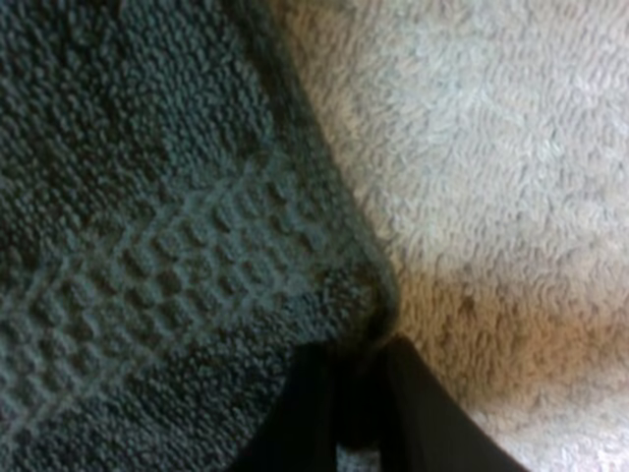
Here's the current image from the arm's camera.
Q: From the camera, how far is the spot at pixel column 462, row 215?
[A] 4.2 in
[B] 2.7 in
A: A
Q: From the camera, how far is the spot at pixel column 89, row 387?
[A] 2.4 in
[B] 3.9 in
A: B
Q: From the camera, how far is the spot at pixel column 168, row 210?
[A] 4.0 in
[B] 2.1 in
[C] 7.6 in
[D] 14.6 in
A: A
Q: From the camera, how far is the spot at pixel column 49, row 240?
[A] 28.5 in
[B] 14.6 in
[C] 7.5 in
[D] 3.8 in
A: D
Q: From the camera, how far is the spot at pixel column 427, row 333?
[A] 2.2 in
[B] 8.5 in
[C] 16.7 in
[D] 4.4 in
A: D
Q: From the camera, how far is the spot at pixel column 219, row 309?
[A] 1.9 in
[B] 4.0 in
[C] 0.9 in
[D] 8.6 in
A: B
